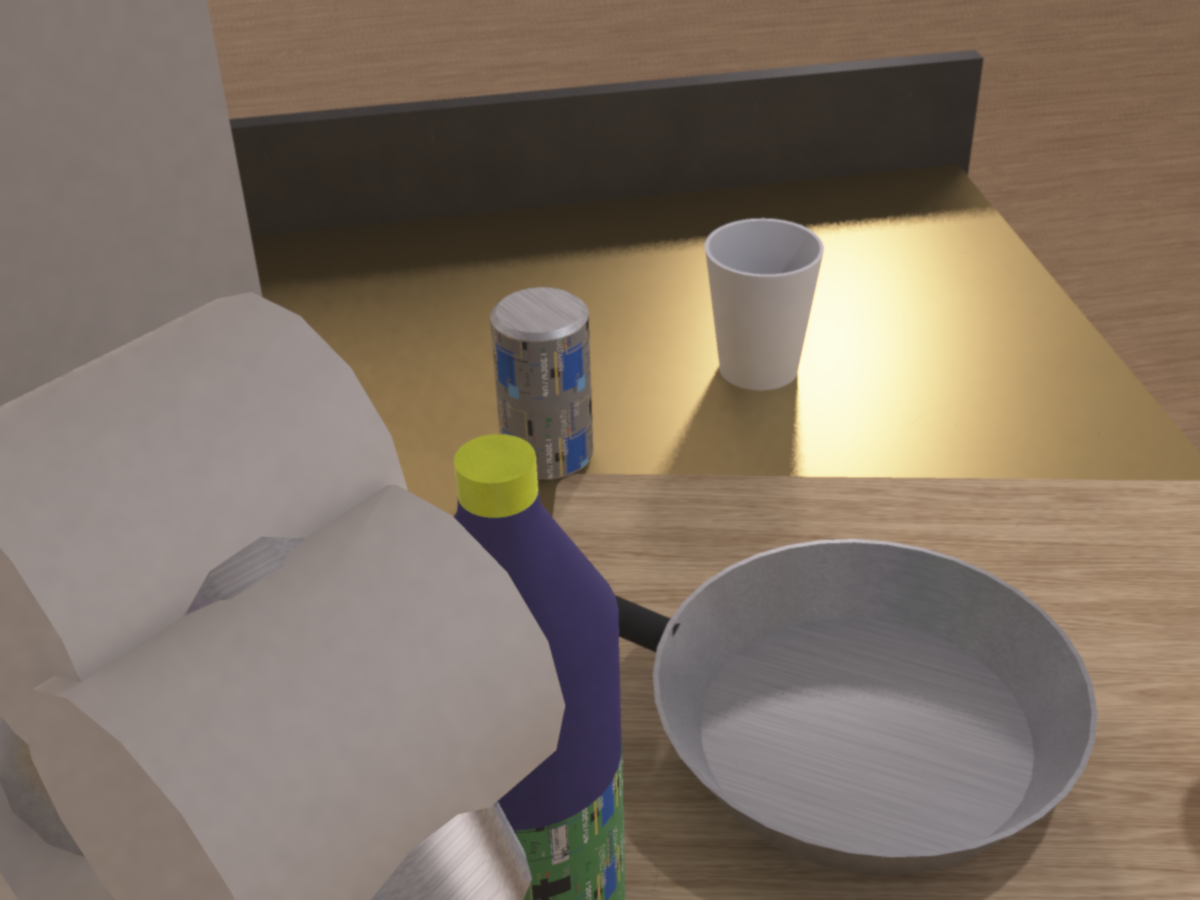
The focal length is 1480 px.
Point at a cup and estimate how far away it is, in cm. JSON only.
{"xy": [761, 303], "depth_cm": 106.8}
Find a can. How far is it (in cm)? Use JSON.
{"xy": [545, 377], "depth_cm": 98.5}
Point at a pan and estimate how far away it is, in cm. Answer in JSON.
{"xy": [870, 702], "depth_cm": 85.8}
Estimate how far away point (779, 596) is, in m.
0.91
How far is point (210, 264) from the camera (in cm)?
58.9
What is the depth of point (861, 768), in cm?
81.8
